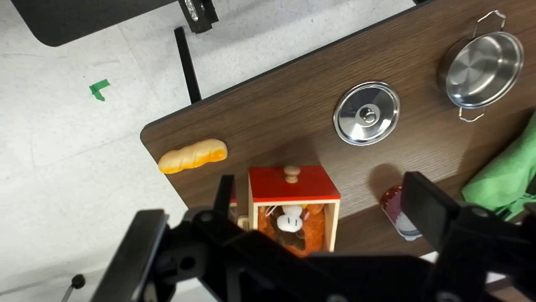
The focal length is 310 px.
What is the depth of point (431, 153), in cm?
48.4
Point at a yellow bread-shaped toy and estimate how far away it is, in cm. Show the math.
Location: (207, 151)
Opposite edges: (158, 165), (226, 146)
Size in pixels = √((226 - 158)² + (165 - 146)²) = 71 px
Real size ≈ 10.1 cm
Depth = focal length × real size / size in pixels = 310 × 10.1 / 71 = 44.1 cm
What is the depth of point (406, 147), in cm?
47.6
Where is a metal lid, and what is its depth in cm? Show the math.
Location: (367, 110)
Opposite edges: (342, 139), (391, 89)
Size in pixels = √((391 - 342)² + (139 - 89)²) = 70 px
Real size ≈ 9.6 cm
Depth = focal length × real size / size in pixels = 310 × 9.6 / 70 = 42.5 cm
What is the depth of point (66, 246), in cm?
146.1
